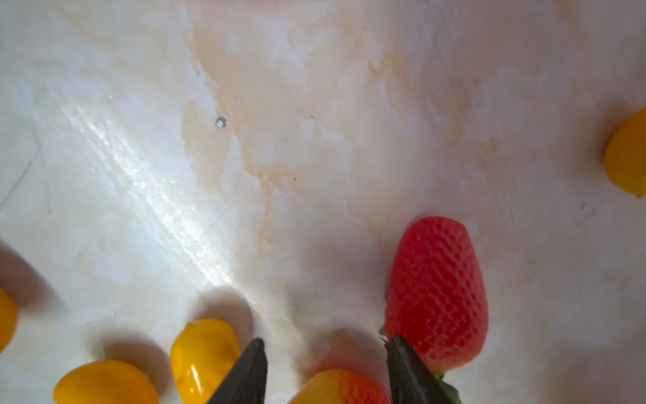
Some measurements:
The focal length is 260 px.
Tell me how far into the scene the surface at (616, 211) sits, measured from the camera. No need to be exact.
128 mm
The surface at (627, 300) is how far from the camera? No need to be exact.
146 mm
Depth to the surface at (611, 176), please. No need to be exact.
111 mm
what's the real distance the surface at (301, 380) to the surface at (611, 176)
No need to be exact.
163 mm
